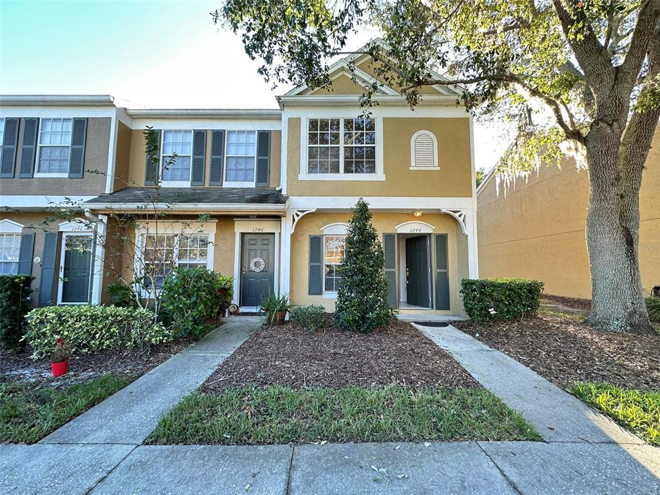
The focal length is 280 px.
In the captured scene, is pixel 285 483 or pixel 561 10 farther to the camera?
pixel 561 10

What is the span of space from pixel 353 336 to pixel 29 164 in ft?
32.5

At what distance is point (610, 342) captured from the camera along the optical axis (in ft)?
16.3

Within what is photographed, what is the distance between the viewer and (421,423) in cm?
266

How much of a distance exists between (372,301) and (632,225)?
5.67m

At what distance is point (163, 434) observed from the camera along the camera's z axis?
2531mm

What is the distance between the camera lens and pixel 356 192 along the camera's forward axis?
757cm

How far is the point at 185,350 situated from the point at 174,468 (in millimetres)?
3003

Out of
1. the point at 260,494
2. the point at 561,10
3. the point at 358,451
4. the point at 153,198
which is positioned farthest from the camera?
the point at 153,198

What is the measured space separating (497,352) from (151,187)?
9.18 meters

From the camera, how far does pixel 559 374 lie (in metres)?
3.92

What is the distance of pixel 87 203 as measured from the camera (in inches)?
274

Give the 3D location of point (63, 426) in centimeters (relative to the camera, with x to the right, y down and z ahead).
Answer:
(-256, 172, 273)

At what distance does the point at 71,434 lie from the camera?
8.54ft

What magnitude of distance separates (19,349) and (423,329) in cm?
729

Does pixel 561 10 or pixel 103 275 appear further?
pixel 103 275

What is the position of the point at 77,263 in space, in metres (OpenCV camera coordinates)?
(-6.97, 0.44, 7.87)

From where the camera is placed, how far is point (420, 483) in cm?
201

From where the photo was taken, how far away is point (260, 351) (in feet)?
15.2

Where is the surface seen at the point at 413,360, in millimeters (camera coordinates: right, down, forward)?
(1233, 1671, 4207)

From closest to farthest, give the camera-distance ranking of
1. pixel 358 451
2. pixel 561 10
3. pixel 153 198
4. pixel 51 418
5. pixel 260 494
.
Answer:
pixel 260 494 → pixel 358 451 → pixel 51 418 → pixel 561 10 → pixel 153 198

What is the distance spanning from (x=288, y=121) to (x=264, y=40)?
2.35 metres

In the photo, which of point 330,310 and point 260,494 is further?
point 330,310
